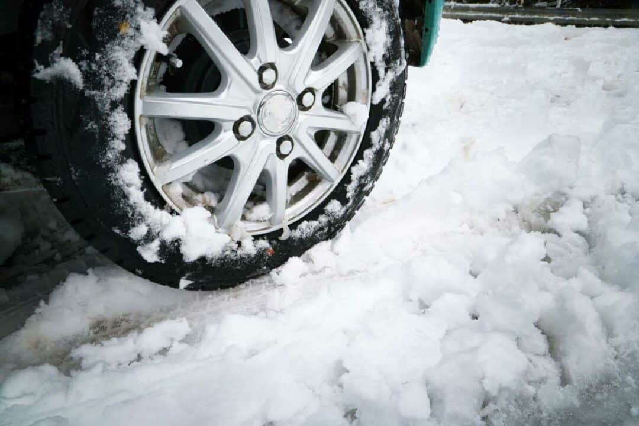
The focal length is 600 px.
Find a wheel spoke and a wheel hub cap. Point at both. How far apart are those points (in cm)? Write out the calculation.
Wheel spoke: pixel (191, 106), depth ≈ 80.9 cm
Wheel hub cap: pixel (277, 113), depth ≈ 88.2 cm
Offset across the image ≈ 10.9 cm
Depth offset = 88.2 − 80.9 = 7.3 cm
Total distance = √(offset across the image² + depth offset²) = √(10.9² + 7.3²) = 13.1 cm
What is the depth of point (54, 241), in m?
1.012
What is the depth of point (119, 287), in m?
0.929
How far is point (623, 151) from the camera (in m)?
1.218
